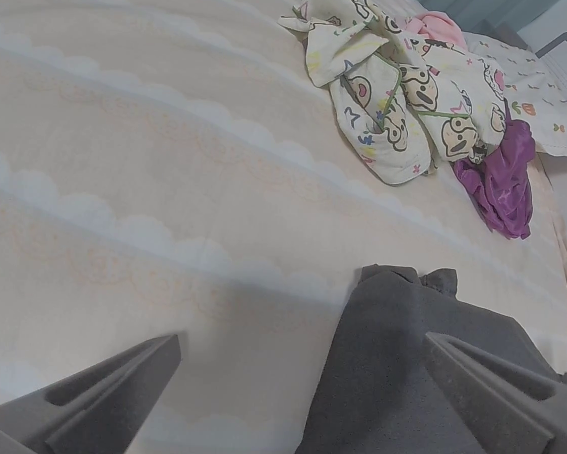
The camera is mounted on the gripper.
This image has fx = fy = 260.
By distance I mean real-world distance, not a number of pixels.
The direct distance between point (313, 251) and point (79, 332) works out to 12.1 centimeters.
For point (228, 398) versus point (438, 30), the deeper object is point (438, 30).
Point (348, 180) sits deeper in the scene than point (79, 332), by 9.3 centimeters.
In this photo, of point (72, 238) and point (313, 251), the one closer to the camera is point (72, 238).
